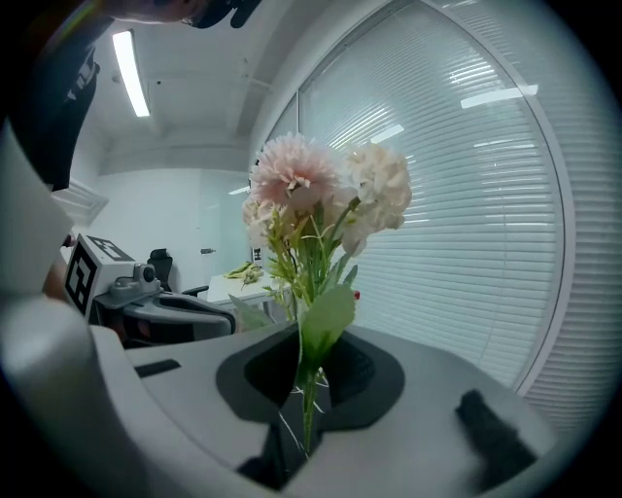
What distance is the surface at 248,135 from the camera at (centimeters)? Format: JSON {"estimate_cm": 262.1}
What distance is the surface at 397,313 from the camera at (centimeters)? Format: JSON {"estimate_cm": 45.9}
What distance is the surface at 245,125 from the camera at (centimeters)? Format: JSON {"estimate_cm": 230.1}
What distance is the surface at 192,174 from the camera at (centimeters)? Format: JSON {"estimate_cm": 201.6}
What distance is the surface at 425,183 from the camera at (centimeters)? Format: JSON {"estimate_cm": 35.8}
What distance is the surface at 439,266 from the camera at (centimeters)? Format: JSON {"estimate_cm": 34.5}
